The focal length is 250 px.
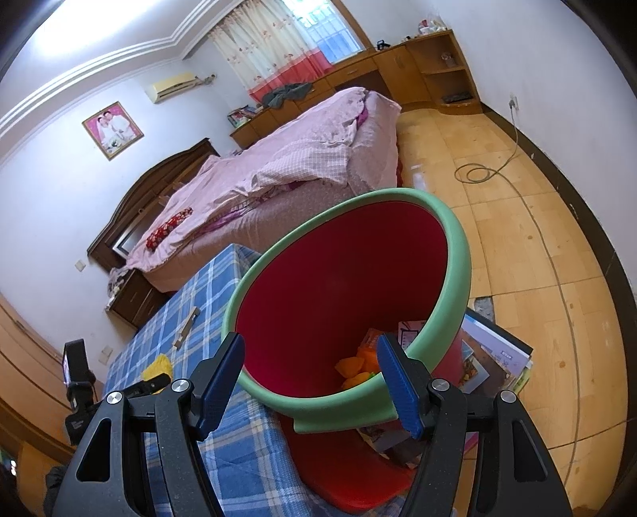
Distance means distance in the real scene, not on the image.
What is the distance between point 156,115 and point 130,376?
10.444 ft

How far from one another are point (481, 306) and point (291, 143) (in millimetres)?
865

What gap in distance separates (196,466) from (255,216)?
0.915m

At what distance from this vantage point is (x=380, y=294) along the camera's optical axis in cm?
35.6

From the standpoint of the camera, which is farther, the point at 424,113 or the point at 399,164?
the point at 424,113

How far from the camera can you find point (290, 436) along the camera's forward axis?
18.0cm

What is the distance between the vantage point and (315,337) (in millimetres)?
356

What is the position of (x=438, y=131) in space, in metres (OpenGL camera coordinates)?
(1.008, 1.136, -1.561)

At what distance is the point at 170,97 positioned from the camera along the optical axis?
7.383ft

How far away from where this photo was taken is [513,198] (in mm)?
796

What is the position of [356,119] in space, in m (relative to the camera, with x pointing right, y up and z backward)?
(0.206, 0.734, -1.008)

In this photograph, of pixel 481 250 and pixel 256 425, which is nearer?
pixel 256 425

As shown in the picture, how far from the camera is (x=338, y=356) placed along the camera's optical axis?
379 millimetres

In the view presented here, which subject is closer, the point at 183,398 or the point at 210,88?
the point at 183,398

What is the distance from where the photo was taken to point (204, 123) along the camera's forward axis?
9.026ft

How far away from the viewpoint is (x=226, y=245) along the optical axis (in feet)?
3.494

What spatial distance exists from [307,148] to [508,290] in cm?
80.8
